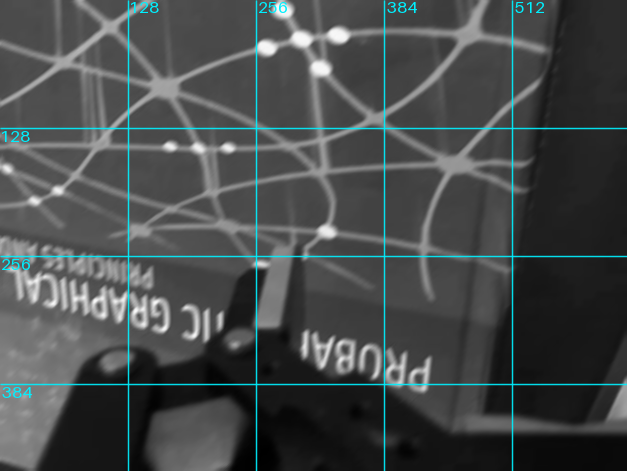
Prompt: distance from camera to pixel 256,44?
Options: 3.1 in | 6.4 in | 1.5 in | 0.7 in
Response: 6.4 in

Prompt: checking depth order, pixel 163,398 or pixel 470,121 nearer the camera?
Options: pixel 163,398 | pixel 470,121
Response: pixel 163,398

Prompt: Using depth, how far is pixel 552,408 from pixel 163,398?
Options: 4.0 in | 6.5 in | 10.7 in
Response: 6.5 in

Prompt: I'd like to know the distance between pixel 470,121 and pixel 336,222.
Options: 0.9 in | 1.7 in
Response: 1.7 in

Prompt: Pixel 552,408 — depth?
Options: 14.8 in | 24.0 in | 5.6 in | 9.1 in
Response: 9.1 in

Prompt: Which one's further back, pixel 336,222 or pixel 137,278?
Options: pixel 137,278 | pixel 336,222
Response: pixel 137,278

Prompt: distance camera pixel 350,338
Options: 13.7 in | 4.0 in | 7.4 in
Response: 7.4 in

